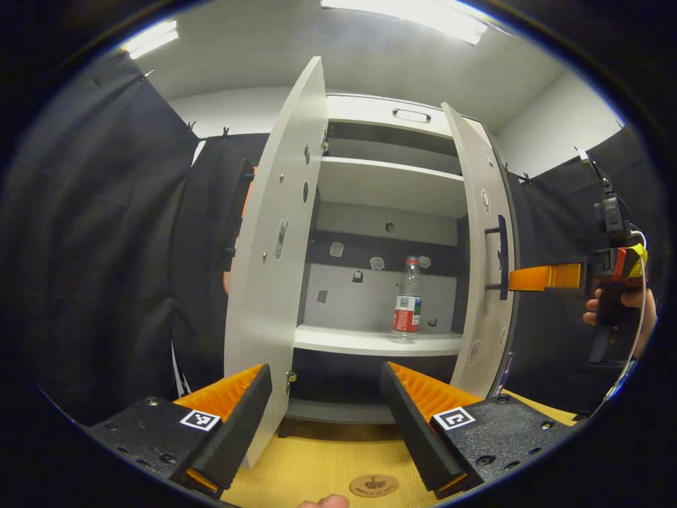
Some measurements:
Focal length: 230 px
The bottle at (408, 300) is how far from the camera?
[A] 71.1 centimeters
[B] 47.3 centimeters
B
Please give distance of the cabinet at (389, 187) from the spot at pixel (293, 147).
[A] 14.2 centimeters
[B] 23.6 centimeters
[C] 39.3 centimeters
C
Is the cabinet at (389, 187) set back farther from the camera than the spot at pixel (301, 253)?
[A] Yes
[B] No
A
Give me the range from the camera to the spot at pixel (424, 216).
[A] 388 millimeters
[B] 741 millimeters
B
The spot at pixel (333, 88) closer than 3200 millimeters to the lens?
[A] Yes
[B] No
A
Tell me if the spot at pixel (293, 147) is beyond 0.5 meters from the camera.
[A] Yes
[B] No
B
